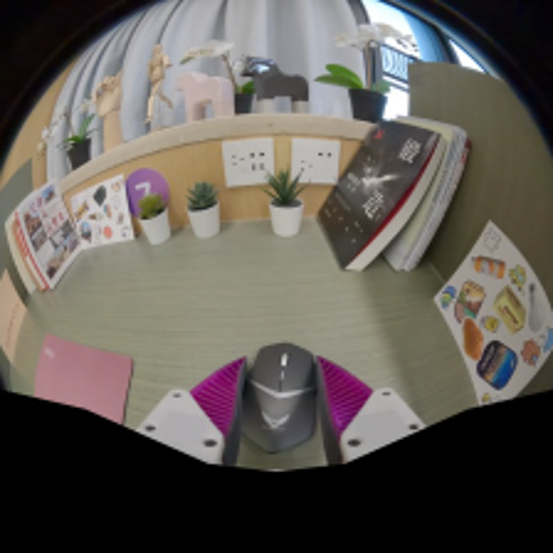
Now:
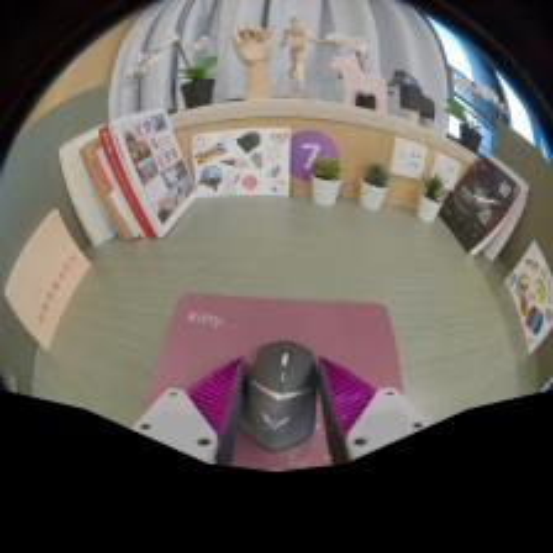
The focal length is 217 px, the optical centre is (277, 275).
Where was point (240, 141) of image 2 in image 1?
[95, 197]
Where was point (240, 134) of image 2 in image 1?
[94, 190]
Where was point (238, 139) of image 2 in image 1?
[93, 195]
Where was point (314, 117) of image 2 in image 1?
[138, 155]
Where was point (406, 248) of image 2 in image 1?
[211, 282]
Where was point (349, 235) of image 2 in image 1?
[151, 277]
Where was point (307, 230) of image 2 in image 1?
[121, 277]
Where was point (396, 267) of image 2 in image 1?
[175, 312]
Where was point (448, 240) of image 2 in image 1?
[307, 256]
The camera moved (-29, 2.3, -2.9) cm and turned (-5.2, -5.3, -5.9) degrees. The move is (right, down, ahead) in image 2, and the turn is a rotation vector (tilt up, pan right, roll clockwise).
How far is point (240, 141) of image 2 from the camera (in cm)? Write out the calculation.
Match in image 1: (95, 197)
Lens distortion: too large to triangulate
Depth by eye ≈ 37.8 cm
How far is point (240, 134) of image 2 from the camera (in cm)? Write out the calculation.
Match in image 1: (94, 190)
Lens distortion: too large to triangulate
Depth by eye ≈ 36.7 cm
